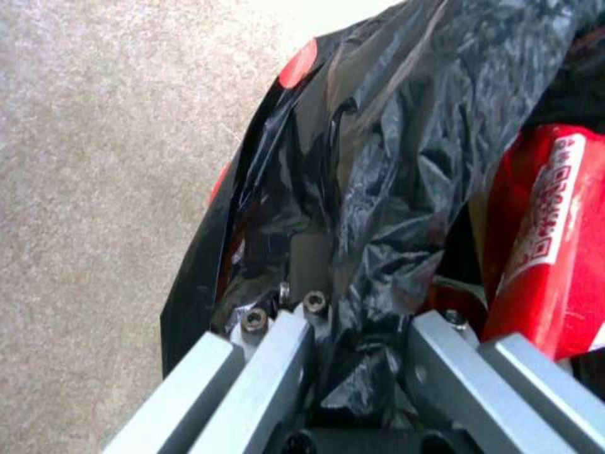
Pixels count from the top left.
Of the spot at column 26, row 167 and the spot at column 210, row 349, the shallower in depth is the spot at column 210, row 349.
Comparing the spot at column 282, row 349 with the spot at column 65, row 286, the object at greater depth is the spot at column 65, row 286.
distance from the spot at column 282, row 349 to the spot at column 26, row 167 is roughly 359 millimeters
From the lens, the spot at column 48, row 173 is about 313 millimeters away.
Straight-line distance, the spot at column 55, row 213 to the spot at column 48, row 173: 33 millimeters.
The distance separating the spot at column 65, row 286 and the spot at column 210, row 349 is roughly 298 millimeters.
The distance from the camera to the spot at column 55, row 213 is 308 millimeters.
